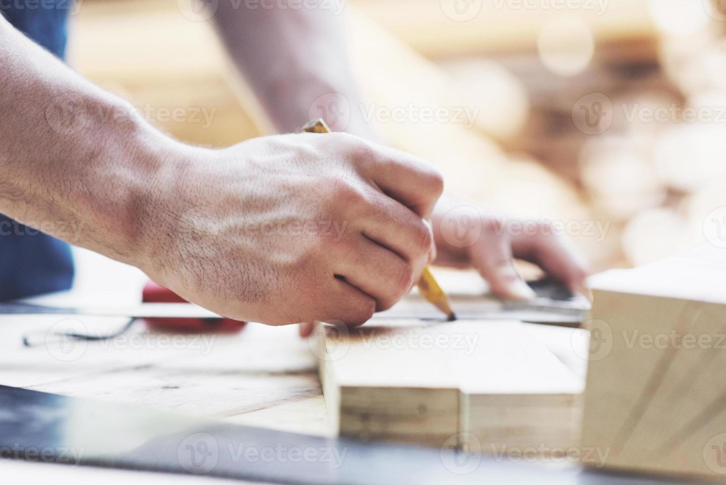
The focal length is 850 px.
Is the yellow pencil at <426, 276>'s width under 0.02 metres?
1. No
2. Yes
2
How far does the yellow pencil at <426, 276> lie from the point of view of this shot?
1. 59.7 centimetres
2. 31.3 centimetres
2
